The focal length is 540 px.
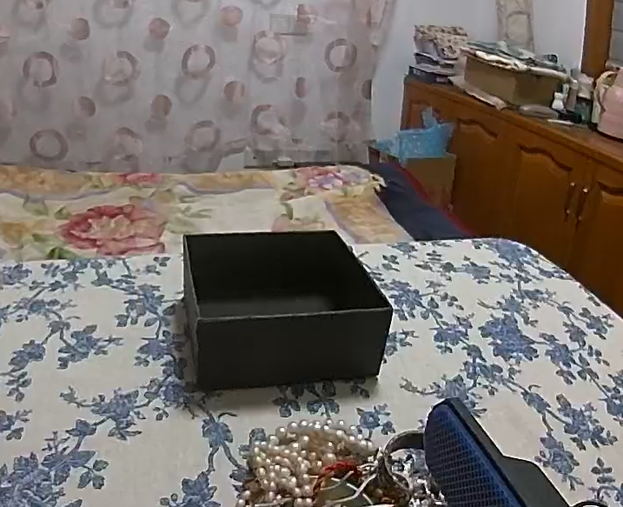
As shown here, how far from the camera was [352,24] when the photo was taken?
219.9cm

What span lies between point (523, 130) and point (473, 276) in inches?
55.83

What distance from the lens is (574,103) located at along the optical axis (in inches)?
72.15

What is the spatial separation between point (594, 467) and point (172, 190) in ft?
4.275

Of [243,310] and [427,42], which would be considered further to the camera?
[427,42]

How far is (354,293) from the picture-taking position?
410 mm

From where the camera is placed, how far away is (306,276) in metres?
0.457

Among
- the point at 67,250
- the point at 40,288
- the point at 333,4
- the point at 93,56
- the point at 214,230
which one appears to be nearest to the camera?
the point at 40,288

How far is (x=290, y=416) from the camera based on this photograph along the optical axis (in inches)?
12.91

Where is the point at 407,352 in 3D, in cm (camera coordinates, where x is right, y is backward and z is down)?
(7.5, -40.4, 7.5)

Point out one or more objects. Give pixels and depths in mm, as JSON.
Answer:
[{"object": "floral cover", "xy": [142, 210], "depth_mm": 1301}]

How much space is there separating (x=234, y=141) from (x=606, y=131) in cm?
152.3

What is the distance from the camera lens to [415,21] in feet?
7.668

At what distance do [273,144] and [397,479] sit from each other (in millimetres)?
2164

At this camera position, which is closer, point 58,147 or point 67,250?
point 67,250

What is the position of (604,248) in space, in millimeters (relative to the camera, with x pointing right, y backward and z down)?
(891, -1440, -17)

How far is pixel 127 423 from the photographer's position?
0.300 meters

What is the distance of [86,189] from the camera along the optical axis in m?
1.381
